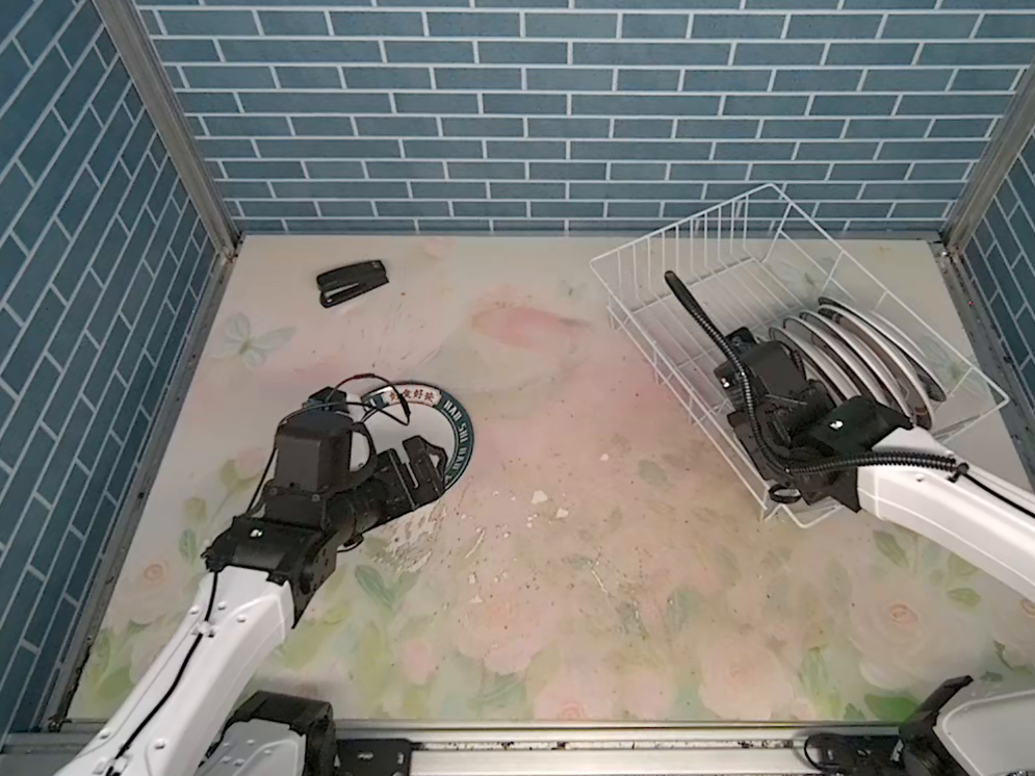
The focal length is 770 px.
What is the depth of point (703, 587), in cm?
88.3
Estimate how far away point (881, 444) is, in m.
0.58
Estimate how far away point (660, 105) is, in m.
1.08
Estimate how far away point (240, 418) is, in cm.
103.7
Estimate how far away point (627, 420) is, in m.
1.03
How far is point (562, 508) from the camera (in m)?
0.94
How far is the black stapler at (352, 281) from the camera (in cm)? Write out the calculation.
Physical size: about 11.0 cm
Edge pixels: (316, 293), (388, 269)
Size in the image = sqrt((388 - 316)^2 + (293 - 269)^2) = 76 px
Distance = focal length * physical size / size in the image = 770 * 11.0 / 76 = 111.4 cm
